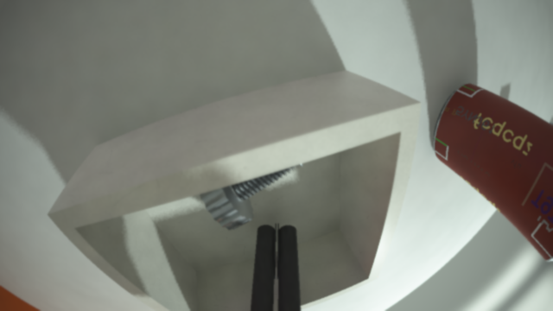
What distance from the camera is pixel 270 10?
0.076 m

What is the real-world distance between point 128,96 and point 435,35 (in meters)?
0.161

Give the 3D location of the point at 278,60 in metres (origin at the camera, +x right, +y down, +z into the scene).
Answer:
(0.001, -0.039, 0.087)

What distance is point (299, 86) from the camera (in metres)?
0.085

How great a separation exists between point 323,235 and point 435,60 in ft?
0.452

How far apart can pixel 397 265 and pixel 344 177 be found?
219mm

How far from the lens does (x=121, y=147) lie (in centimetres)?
7.3

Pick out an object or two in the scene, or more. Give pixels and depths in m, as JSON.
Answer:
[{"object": "can", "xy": [501, 158], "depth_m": 0.079}, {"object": "tray", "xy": [234, 149], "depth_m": 0.054}, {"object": "bolt", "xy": [232, 197], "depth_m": 0.085}]

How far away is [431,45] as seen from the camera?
9.9 centimetres

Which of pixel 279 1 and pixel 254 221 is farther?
pixel 254 221

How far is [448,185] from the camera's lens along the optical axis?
17.8 cm

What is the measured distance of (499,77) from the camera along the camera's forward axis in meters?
0.127

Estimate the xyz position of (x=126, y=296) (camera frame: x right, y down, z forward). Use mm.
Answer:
(-139, 131, 149)

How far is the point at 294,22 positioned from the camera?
3.16 inches

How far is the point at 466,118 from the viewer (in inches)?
4.05

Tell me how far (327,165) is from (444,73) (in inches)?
3.92

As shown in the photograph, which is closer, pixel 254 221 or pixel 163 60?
pixel 163 60
